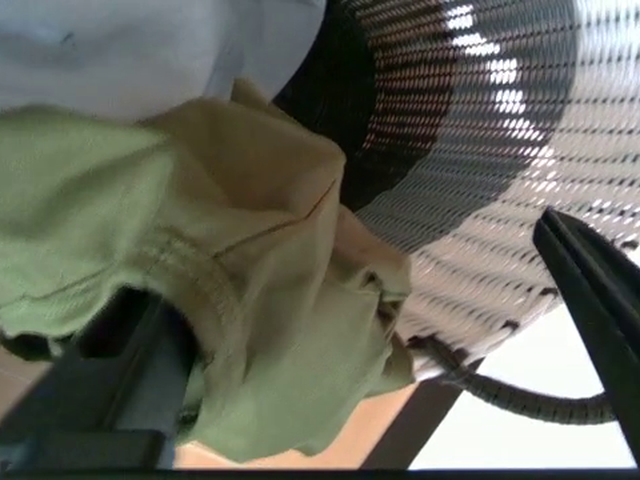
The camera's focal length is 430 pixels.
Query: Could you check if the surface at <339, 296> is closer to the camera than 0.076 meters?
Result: nope
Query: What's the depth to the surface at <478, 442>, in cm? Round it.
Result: 81 centimeters
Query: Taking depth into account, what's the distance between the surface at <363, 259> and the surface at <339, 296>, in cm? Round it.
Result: 2 centimeters
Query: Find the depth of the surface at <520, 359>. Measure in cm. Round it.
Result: 81 centimeters
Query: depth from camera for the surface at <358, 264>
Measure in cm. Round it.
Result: 17 centimeters
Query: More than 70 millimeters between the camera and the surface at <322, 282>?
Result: yep
